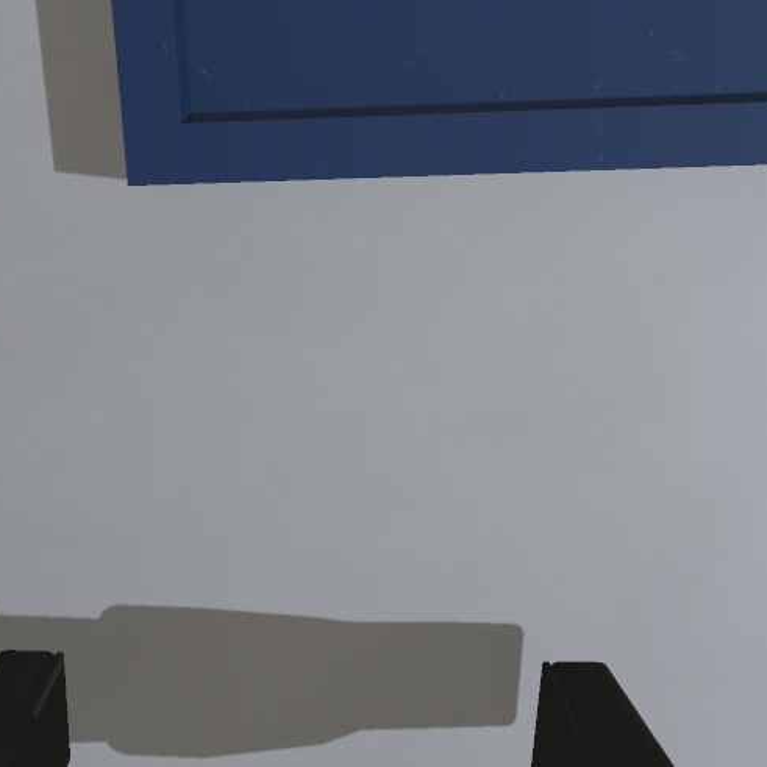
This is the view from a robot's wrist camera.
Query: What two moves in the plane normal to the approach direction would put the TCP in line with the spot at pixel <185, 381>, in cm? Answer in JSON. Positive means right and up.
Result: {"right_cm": -1.7, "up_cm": 4.7}
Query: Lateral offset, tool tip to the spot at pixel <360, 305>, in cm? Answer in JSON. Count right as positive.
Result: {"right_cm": 0.8}
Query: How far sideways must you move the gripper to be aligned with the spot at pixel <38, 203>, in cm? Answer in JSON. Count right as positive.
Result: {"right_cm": -3.7}
